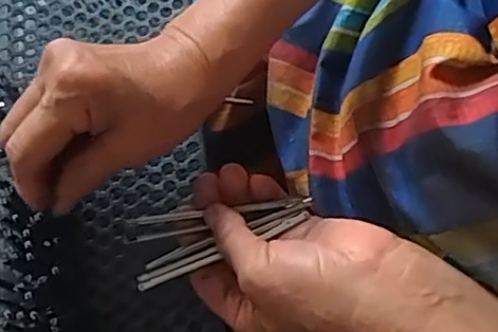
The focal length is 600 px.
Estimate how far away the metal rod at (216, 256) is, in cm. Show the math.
Endpoints: (137, 281), (308, 211)
Real size ≈ 10.8 cm
Size in pixels = √((308 - 137)² + (281 - 211)²) = 185 px
Depth = focal length × real size / size in pixels = 600 × 10.8 / 185 = 35.0 cm
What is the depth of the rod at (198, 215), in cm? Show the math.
Endpoints: (129, 221), (311, 206)
Real size ≈ 10.8 cm
Size in pixels = √((311 - 129)² + (221 - 206)²) = 183 px
Depth = focal length × real size / size in pixels = 600 × 10.8 / 183 = 35.4 cm
